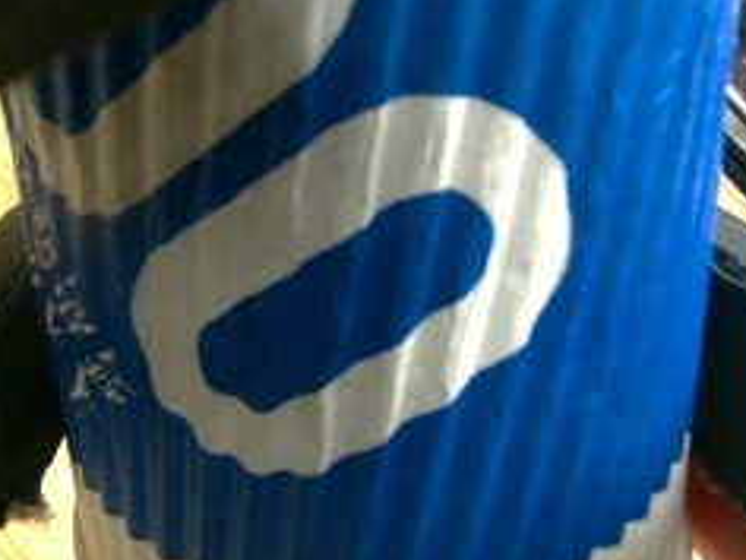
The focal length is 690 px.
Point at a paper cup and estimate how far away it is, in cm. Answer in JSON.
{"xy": [371, 169], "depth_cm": 4.5}
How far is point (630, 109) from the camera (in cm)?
4.6
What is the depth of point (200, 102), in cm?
4.4
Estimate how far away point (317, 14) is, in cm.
4.1
